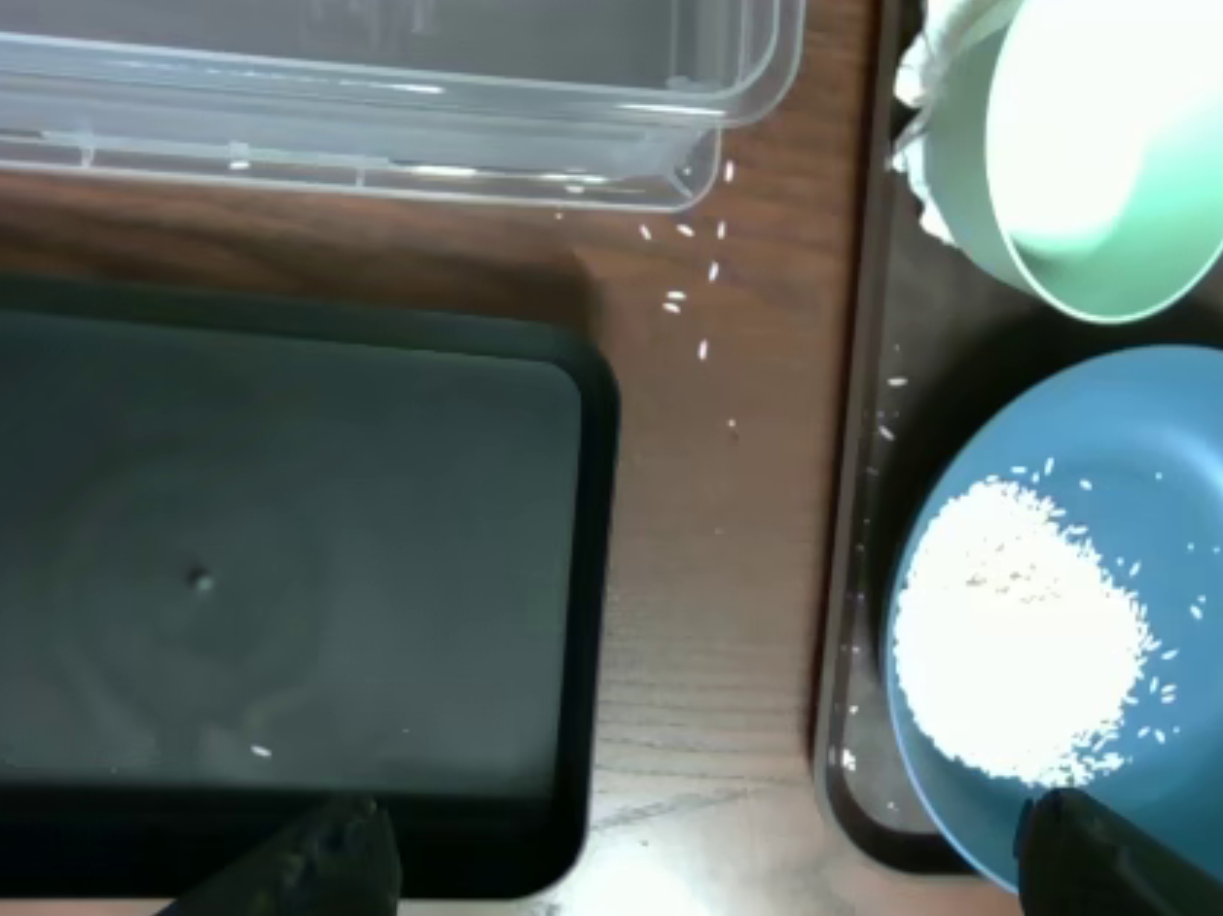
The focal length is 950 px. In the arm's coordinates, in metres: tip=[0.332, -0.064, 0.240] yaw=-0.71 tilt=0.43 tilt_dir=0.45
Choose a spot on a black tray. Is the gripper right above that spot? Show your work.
Black tray: pixel (188, 564)
Going straight down, the gripper lands at: (571, 564)
Error right in the image ≈ -0.126 m
Error up in the image ≈ 0.001 m
Image right, in the arm's axes = (cos(yaw), sin(yaw)) = (cos(-0.71), sin(-0.71)) = (0.758, -0.652)
Image up, in the arm's axes = (-sin(yaw), cos(yaw)) = (0.652, 0.758)
Move = error right × image right + error up × image up = -0.126 × (0.758, -0.652) + 0.001 × (0.652, 0.758) = (-0.095, 0.083) m
Goal = tip + move = (0.332, -0.064) + (-0.095, 0.083) = (0.237, 0.019) m
Length of the move = √((-0.095)² + 0.083²) = 0.126 m
Lined up (within 0.02 m)? 0.126 ≥ 0.02, so no
